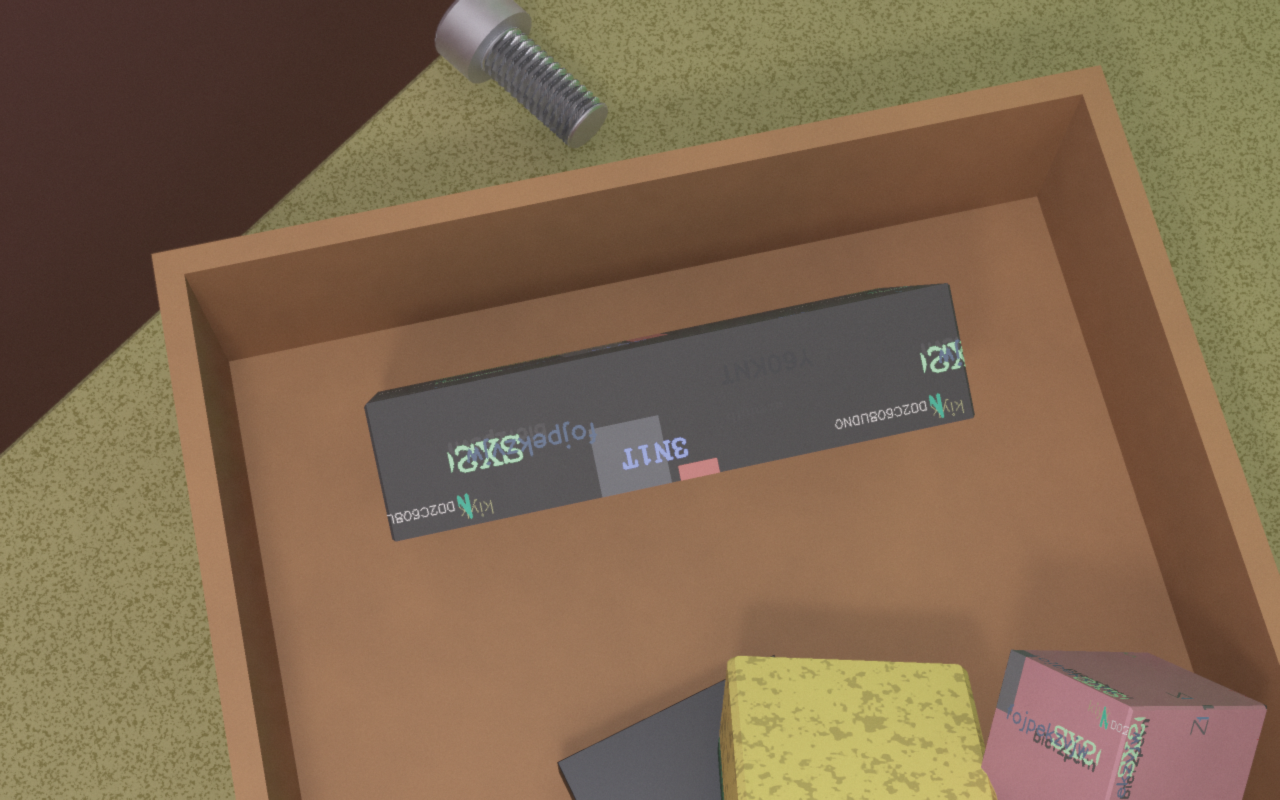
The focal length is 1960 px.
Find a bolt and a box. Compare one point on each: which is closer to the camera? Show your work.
Bolt: at (518, 66), depth ≈ 67.6 cm
Box: at (667, 407), depth ≈ 55.6 cm
Depths: 55.6 < 67.6
Closer to the camera: box
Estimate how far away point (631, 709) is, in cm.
61.8
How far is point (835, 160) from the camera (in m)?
0.619
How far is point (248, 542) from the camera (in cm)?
60.9
